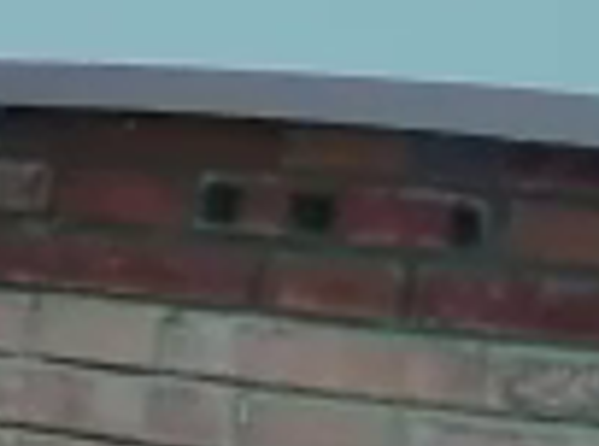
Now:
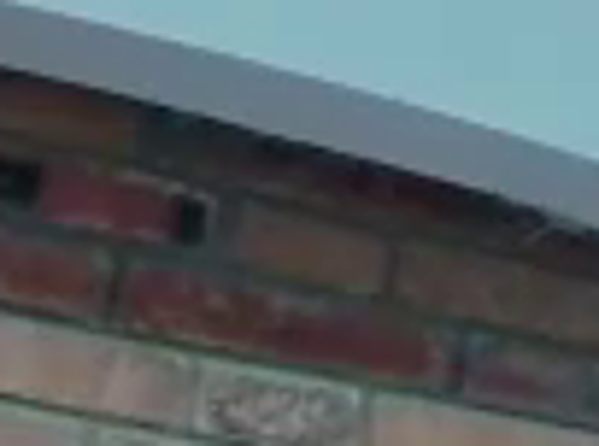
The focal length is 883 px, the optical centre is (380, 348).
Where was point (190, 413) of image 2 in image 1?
[483, 393]
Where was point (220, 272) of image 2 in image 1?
[497, 267]
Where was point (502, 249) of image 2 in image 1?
out of view
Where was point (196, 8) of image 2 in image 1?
[438, 48]
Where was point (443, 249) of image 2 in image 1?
out of view
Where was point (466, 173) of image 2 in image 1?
out of view
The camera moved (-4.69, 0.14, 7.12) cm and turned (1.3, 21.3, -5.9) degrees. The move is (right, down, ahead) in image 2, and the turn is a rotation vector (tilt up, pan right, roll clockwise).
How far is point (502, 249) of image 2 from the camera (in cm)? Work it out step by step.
In image 1: out of view, so can't triangulate
Depth by eye ≈ 65.7 cm
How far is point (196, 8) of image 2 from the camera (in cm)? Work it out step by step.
In image 1: (438, 48)
Lens distortion: too large to triangulate
Depth by eye ≈ 47.1 cm
